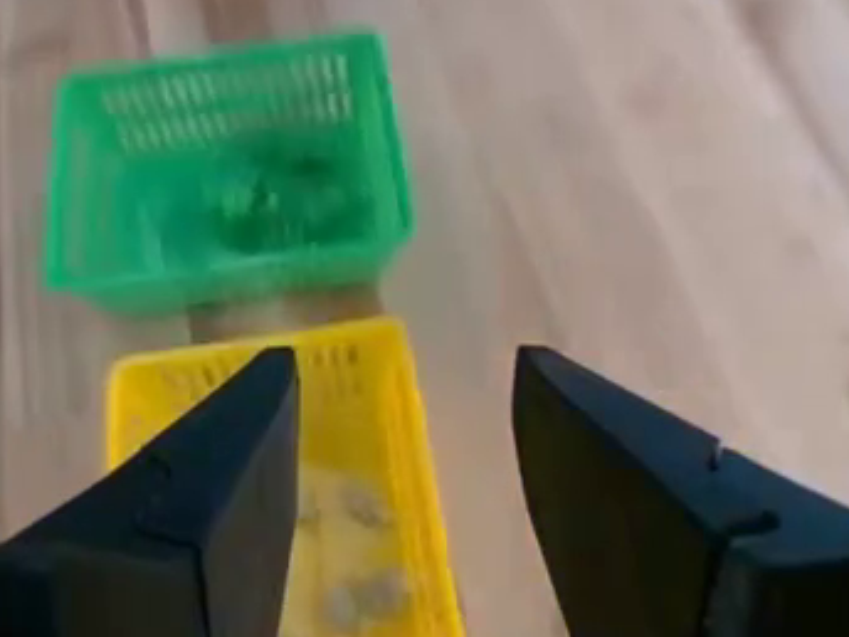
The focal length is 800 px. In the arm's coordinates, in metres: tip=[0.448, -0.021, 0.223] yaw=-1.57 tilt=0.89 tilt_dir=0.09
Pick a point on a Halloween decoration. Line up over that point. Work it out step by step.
Halloween decoration: pixel (349, 551)
Spot straight below the gripper: (430, 567)
Gap right in the picture: about -0.032 m
Gap up in the picture: about 0.014 m
Picture right, in the arm's axes = (cos(yaw), sin(yaw)) = (cos(-1.57), sin(-1.57)) = (0.001, -1.000)
Picture up, in the arm's axes = (-sin(yaw), cos(yaw)) = (1.000, 0.001)
Move = gap right * picture right + gap up * picture up = -0.032 * (0.001, -1.000) + 0.014 * (1.000, 0.001) = (0.014, 0.032) m
Target = tip + move = (0.448, -0.021) + (0.014, 0.032) = (0.462, 0.011) m
Distance to move = sqrt(0.014^2 + 0.032^2) = 0.035 m
Lined up to begin with (within 0.02 m)? 0.035 >= 0.02, so no
